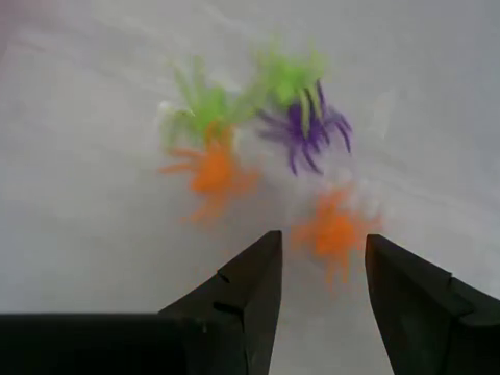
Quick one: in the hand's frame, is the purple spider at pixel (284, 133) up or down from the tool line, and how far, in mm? You'd move 30 mm up.
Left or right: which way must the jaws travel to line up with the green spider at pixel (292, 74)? Pretty sure it's left.
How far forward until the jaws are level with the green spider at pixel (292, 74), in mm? Looks like 38 mm.
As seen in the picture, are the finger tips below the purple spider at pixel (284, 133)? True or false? True.
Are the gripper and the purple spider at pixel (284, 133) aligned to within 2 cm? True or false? False
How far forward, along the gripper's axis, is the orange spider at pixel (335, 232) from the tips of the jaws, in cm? The orange spider at pixel (335, 232): 1.8 cm.
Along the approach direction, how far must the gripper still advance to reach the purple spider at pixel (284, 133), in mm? 29 mm.
